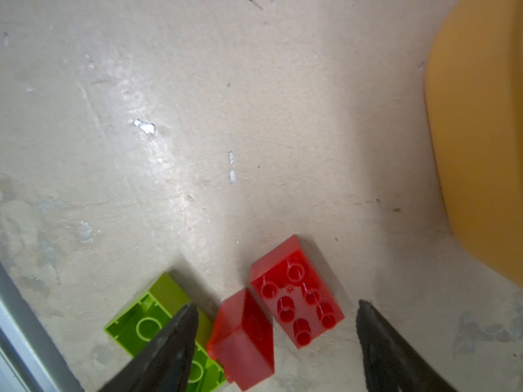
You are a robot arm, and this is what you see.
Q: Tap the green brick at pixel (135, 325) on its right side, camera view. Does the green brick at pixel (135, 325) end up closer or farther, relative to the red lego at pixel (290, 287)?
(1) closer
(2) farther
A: (2) farther
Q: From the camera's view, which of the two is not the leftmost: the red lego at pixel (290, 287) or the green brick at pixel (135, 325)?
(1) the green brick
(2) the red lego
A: (2) the red lego
